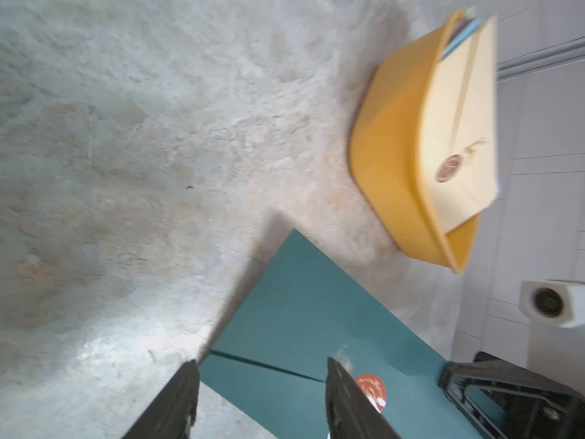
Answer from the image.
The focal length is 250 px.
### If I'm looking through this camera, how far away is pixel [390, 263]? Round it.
33cm

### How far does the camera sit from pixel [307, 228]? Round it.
21cm

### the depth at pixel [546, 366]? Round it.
20cm

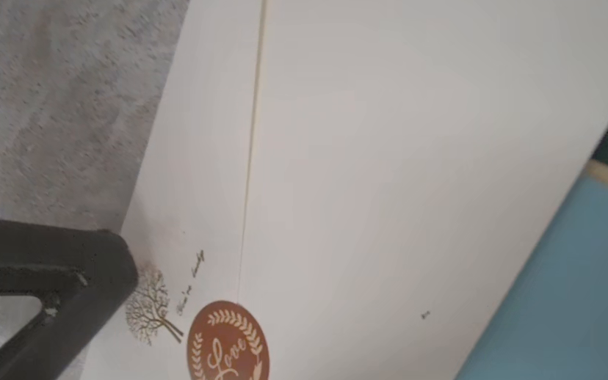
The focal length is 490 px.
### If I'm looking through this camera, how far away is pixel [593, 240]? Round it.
10cm

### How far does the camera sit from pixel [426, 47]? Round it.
12cm

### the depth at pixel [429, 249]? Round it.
12cm

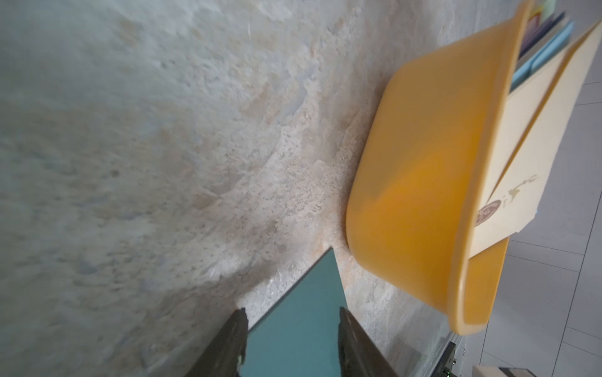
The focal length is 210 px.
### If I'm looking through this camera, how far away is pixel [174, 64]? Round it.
7cm

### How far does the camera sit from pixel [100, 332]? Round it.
6cm

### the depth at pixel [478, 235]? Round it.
20cm

